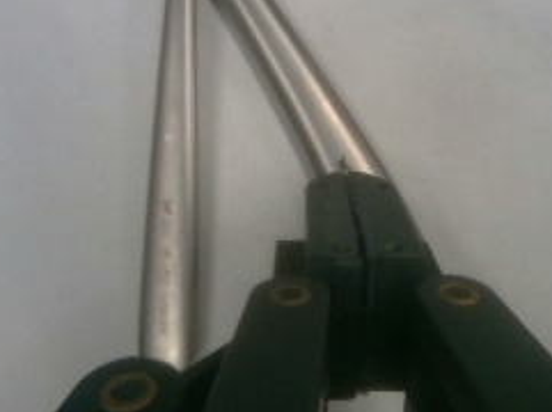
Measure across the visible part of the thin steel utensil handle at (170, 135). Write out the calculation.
True span ≈ 1.0 cm
Opposite edges: (153, 135), (194, 136)
Span in the image = √((194 − 153)² + (136 − 135)²) = 41 px
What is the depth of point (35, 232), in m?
0.117
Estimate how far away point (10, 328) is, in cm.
11.3
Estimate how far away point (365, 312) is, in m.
0.074
